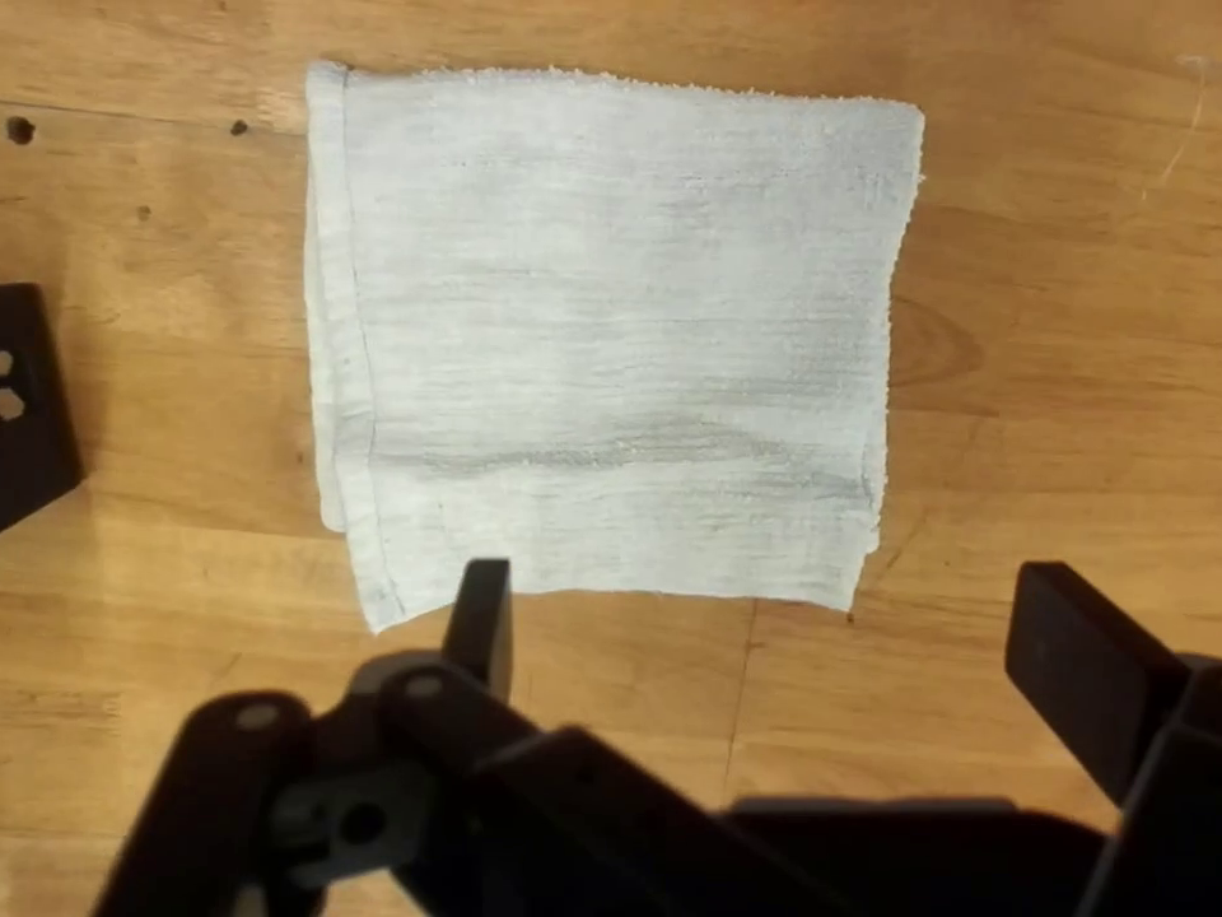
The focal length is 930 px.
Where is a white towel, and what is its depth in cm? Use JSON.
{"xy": [603, 243], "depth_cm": 34.4}
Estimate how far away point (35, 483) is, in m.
0.337
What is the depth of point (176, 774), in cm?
9.7
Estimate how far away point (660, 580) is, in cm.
38.5
